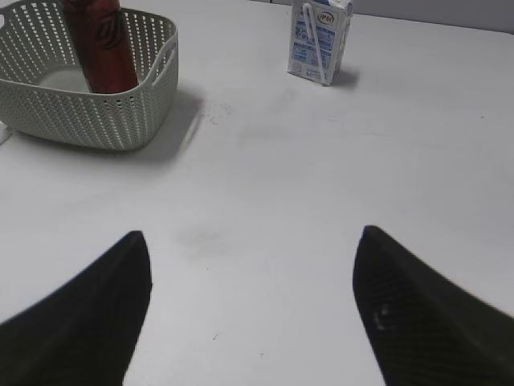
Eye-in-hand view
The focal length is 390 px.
lateral gap from the gripper to the basket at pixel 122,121:
122 mm to the left
the basket camera range:
380 mm
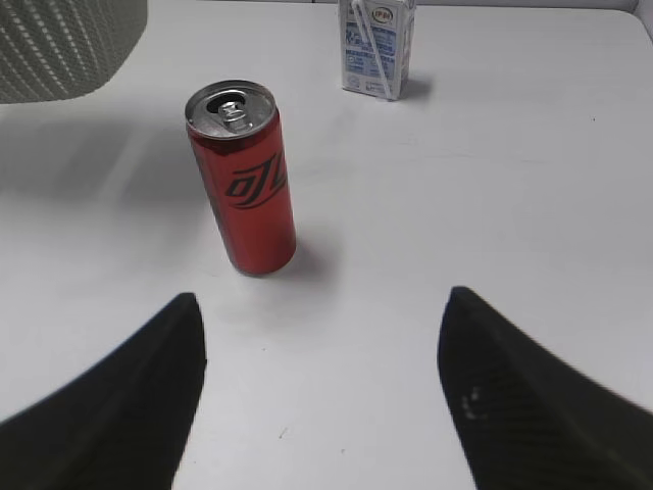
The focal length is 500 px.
lateral gap from the gripper to the can at pixel 232,114:
49 mm to the left
the can at pixel 232,114 camera range:
288 mm
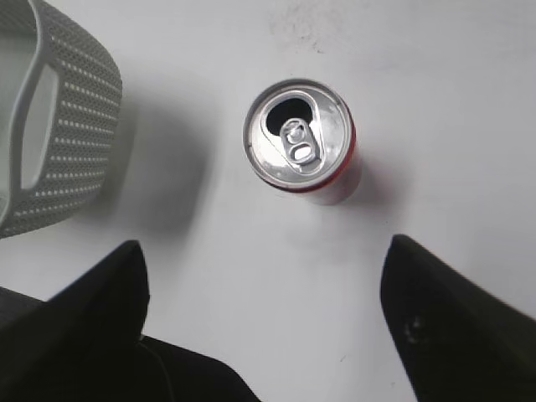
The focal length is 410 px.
lateral gap from the gripper to the can:
16 mm to the right
the can camera range:
178 mm
